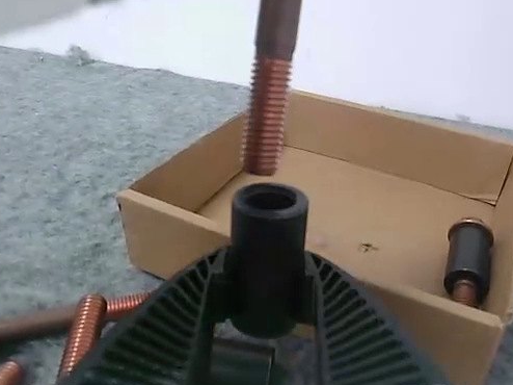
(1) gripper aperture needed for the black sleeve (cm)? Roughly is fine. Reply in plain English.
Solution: 2cm or so.
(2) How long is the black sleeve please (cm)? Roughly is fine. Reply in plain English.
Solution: Maybe 4cm.
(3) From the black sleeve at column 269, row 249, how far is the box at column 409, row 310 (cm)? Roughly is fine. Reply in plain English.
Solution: approx 7cm
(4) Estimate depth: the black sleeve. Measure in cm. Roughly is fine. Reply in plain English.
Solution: 11cm from the camera.
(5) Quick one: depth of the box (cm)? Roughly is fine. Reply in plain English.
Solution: Maybe 15cm.
